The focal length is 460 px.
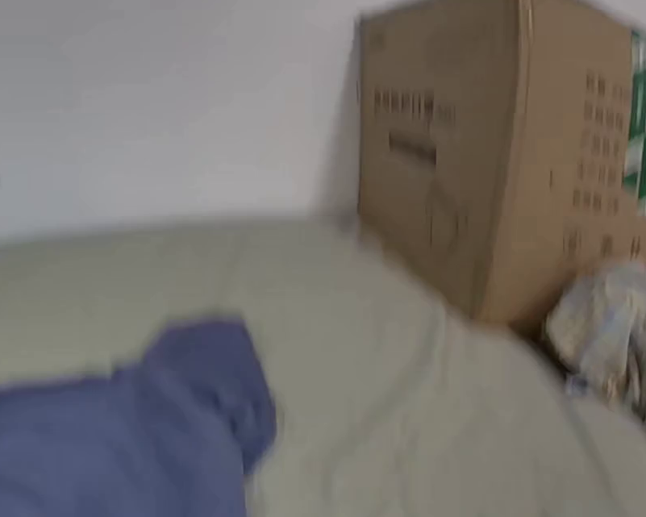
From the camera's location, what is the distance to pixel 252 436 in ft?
1.331

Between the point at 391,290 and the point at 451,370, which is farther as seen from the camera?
the point at 391,290

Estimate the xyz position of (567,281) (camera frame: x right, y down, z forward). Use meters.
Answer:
(0.398, 0.017, 0.698)

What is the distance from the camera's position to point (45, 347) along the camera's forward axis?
537mm

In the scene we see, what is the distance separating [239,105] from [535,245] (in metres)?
0.739

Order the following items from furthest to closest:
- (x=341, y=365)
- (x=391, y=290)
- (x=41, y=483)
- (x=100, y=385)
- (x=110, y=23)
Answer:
1. (x=110, y=23)
2. (x=391, y=290)
3. (x=341, y=365)
4. (x=100, y=385)
5. (x=41, y=483)

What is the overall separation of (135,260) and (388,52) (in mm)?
692

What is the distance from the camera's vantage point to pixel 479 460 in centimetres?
42.4

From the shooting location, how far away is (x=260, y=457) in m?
0.396

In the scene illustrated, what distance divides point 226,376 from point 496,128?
1.641 ft

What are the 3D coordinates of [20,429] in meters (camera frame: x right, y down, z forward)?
(-0.312, 0.169, 0.378)

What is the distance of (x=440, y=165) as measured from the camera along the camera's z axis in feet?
2.607

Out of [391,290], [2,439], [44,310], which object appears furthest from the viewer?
[391,290]

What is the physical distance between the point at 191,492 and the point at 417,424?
25.0 centimetres

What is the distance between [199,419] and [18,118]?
951mm

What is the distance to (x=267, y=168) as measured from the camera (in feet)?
3.770

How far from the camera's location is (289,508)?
0.346m

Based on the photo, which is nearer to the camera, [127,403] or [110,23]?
[127,403]

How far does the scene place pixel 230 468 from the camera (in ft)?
1.180

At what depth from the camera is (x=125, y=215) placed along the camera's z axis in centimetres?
108.3

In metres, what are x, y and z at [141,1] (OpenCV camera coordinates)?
(-0.369, -0.624, 0.930)

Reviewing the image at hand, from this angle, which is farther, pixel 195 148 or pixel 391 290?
pixel 195 148

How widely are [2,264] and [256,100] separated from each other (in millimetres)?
703
